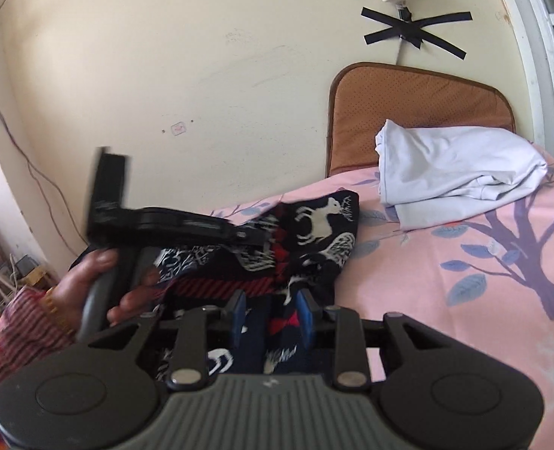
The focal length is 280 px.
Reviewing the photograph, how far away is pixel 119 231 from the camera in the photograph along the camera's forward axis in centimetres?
17.4

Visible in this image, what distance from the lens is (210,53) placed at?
0.437m

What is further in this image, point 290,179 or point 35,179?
point 35,179

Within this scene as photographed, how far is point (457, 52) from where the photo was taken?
33.4 cm

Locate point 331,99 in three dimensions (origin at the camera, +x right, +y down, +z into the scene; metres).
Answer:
(0.094, -0.212, 0.437)

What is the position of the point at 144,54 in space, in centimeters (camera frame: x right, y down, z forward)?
(-27.0, -35.6, 45.5)

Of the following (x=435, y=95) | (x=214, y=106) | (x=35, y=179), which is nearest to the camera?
(x=435, y=95)

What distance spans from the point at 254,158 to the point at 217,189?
111mm

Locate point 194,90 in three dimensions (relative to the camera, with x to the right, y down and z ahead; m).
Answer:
(-0.157, -0.260, 0.482)

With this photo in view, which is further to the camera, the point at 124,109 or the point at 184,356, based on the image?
the point at 124,109

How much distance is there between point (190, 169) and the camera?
0.571 m

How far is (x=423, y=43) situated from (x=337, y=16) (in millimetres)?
148

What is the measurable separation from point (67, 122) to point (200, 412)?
2.739ft

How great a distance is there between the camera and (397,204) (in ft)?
1.043

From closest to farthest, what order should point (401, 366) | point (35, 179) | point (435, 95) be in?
point (401, 366) → point (435, 95) → point (35, 179)

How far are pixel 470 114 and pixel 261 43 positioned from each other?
38.0cm

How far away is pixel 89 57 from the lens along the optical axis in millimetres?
471

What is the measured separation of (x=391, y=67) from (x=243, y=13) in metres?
0.270

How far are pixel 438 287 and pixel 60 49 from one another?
36.32 inches

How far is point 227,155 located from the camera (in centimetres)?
53.8

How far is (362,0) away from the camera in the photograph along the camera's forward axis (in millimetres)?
335

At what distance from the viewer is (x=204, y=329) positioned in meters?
0.077

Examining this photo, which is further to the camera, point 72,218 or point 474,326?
point 72,218
